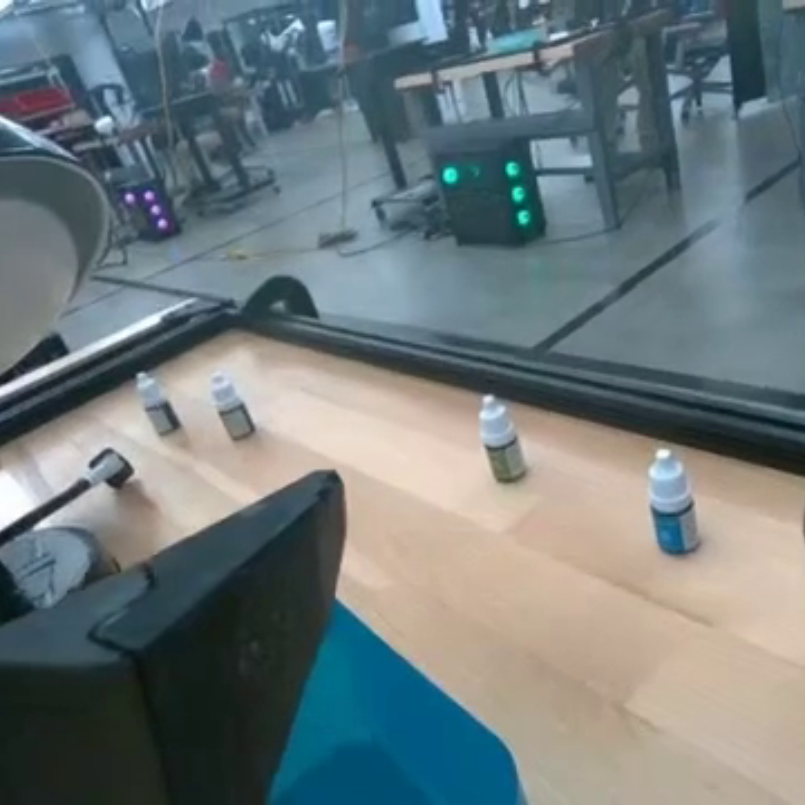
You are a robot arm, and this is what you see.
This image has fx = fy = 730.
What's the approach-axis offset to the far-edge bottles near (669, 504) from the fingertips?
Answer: Approx. 17.6 cm.
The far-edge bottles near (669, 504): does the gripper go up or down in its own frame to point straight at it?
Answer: Down.
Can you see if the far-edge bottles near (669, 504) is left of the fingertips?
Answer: No.
